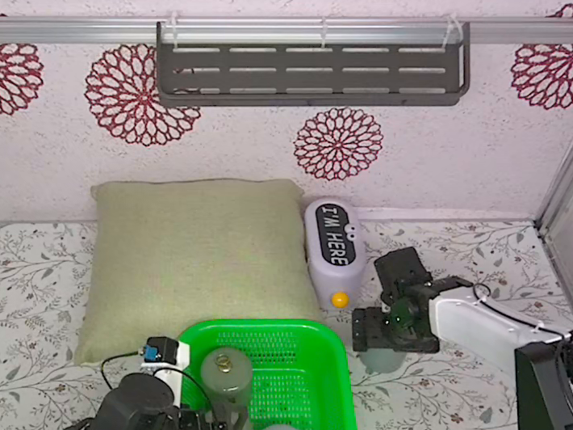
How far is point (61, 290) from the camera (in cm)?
113.9
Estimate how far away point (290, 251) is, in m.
1.038
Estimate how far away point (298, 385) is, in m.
1.006
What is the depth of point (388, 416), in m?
0.970
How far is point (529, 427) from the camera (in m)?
0.568
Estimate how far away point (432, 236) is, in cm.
122.7
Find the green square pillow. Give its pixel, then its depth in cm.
(225, 250), 101.9 cm
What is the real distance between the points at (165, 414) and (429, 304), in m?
0.354
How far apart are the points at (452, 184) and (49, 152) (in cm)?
80.5
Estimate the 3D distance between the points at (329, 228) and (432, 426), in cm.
38.0
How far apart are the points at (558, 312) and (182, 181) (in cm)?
75.0
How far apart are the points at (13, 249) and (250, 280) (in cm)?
52.3
